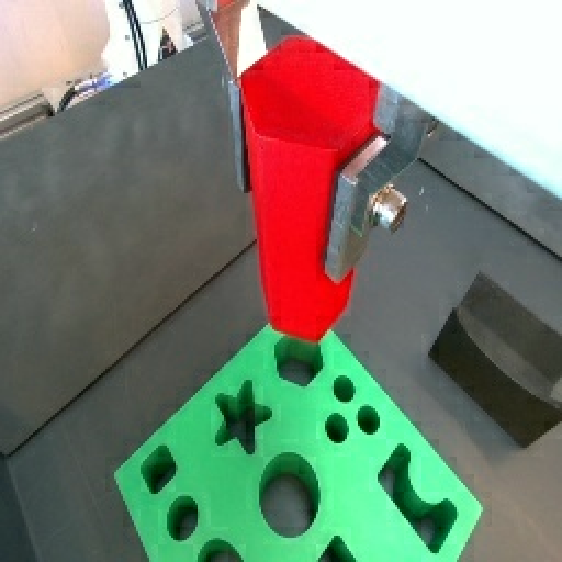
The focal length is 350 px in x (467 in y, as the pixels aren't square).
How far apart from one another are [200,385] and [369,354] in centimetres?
20.3

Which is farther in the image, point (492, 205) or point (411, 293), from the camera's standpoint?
point (492, 205)

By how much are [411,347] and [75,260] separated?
39.5cm

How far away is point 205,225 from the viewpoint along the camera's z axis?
0.453 metres

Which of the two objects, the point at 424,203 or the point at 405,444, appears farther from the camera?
the point at 424,203

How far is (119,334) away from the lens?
400mm

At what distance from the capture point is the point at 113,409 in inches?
14.94

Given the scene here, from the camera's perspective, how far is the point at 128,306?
0.404m

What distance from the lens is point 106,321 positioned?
0.390 meters

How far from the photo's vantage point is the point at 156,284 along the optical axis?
42.2 centimetres

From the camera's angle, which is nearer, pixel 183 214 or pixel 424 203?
pixel 183 214

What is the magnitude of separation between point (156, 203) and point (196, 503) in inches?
10.12

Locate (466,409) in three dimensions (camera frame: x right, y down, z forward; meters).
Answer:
(0.218, 0.107, 0.386)

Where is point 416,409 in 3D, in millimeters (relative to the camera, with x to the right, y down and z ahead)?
(160, 107, 386)

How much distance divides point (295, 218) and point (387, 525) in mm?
244

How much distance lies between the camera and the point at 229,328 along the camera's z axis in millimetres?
432

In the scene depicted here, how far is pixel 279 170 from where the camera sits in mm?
124

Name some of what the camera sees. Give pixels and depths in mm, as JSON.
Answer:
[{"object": "green board", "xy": [209, 527], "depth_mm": 283}]
